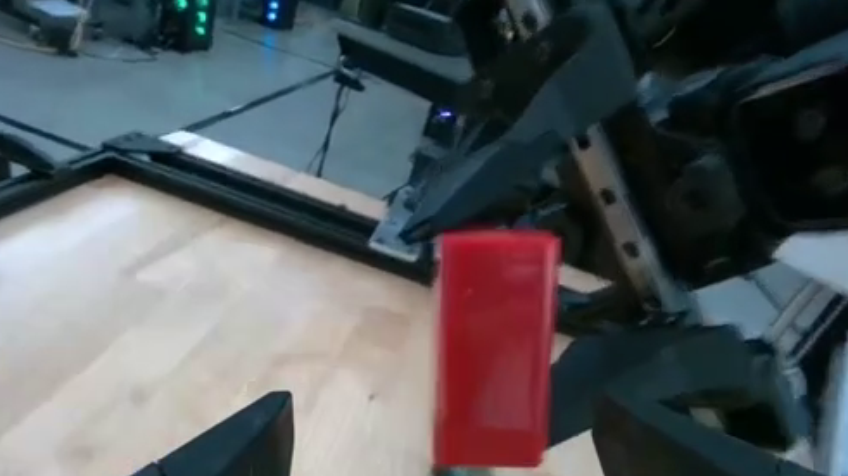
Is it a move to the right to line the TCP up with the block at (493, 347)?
yes

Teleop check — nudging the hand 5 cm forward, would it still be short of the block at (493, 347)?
no

